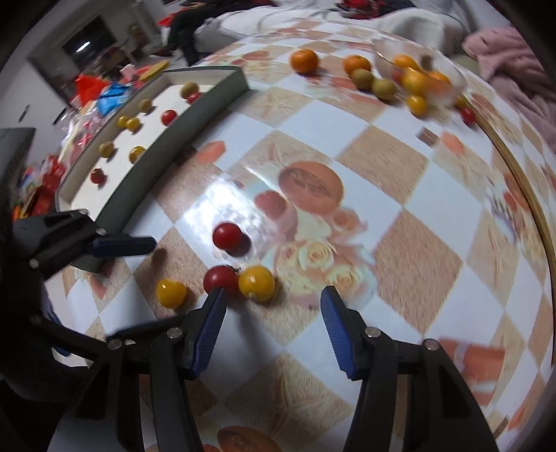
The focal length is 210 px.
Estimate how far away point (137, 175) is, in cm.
17.0
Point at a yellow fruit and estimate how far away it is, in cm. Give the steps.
Location: (257, 284)
Opposite edges: (238, 284), (275, 284)
Size in pixels = 275 − 238 = 37 px
True size ≈ 2.2 cm
Depth = focal length × true size / size in pixels = 210 × 2.2 / 37 = 12.5 cm
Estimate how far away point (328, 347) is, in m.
0.115
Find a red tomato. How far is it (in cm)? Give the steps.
Location: (226, 236)
Opposite edges: (213, 231), (241, 241)
Size in pixels = √((241 − 213)² + (241 − 231)²) = 30 px
True size ≈ 2.0 cm
Depth = focal length × true size / size in pixels = 210 × 2.0 / 30 = 14.0 cm
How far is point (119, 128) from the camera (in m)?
0.263
